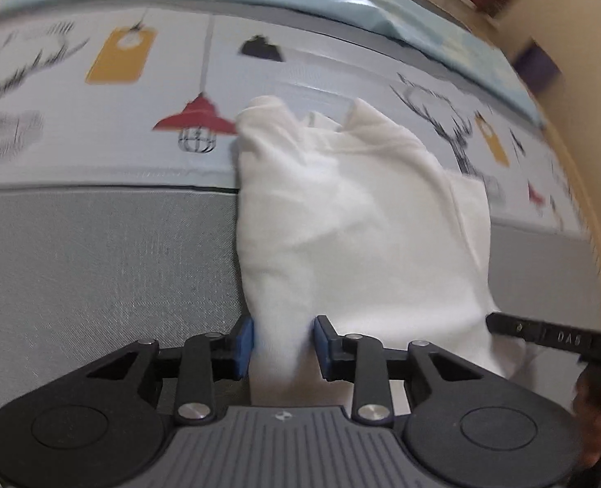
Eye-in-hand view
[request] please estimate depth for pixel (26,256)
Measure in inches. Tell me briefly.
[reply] About 5.9 in from the camera.
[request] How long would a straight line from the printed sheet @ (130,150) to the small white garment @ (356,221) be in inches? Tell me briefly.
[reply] Estimated: 7.2 in.
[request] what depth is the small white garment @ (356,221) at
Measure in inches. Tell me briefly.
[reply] Approximately 8.0 in.
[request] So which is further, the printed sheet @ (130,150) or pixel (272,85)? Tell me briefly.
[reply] Pixel (272,85) lies farther out.
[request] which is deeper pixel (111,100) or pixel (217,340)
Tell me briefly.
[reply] Pixel (111,100) lies farther out.
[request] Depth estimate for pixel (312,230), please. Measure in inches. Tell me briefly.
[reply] Approximately 7.3 in.
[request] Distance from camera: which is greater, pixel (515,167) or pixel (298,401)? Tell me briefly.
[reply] That would be pixel (515,167).
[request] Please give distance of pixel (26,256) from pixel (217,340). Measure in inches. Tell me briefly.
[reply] Estimated: 6.7 in.
